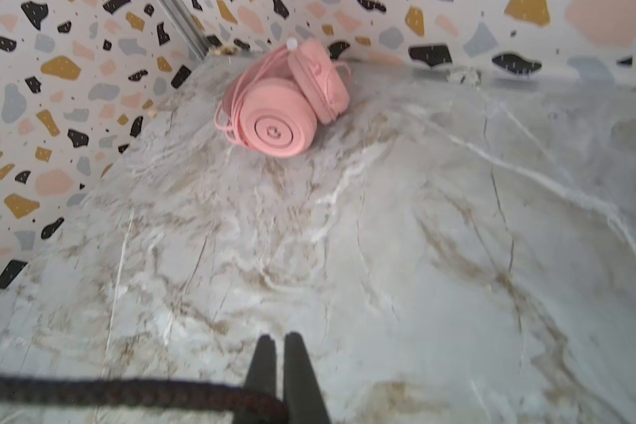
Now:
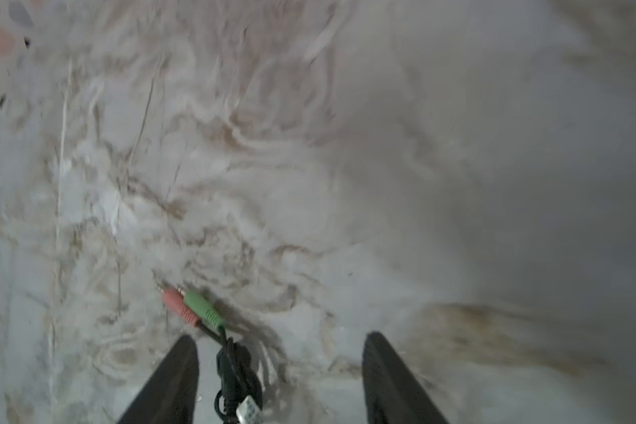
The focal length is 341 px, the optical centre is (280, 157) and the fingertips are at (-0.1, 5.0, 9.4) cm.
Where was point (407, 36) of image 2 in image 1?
[365, 239]
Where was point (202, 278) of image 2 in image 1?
[238, 375]
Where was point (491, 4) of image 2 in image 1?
[402, 231]
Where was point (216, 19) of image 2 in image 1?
[256, 207]
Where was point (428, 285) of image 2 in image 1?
[376, 373]
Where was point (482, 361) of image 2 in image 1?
[401, 412]
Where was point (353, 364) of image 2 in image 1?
[338, 422]
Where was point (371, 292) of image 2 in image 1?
[347, 377]
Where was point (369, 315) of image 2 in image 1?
[346, 391]
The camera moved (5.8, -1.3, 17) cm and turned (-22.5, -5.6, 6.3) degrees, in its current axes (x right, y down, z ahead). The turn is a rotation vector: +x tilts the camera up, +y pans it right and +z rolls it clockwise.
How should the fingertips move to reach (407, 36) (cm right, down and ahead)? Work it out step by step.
In image 1: (365, 239)
Lens distortion: small, but non-square pixels can throw off triangulation
Estimated depth ~ 17.4 cm
Right of the camera ~ 6.5 cm
Down from the camera ~ -5.8 cm
Offset = (right, down, depth) - fingertips = (6.5, -5.8, 17.4) - (-0.1, 5.0, 9.4) = (6.6, -10.8, 8.0) cm
Between the fingers? no
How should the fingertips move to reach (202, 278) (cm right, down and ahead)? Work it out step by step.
In image 1: (238, 375)
Lens distortion: small
Corrected for the turn = (238, 375) rotated by (22.5, 5.6, -6.3) degrees = (289, 218)
Disparity in x = 289 - 202 = 87 px
Pixels from centre = 289 - 280 = 9 px
Depth = (focal length * move right - pixels from centre * move ahead) / disparity = (341 * 5.8 - 9 * 17) / 87 = (1977.8 - 153) / 87 = 1824.8 / 87 = 21.0 cm
Right of the camera ~ -4.8 cm
Down from the camera ~ 7.0 cm
Offset = (right, down, depth) - fingertips = (-4.8, 7.0, 21.0) - (-0.1, 5.0, 9.4) = (-4.7, 2.0, 11.6) cm
Between the fingers? no
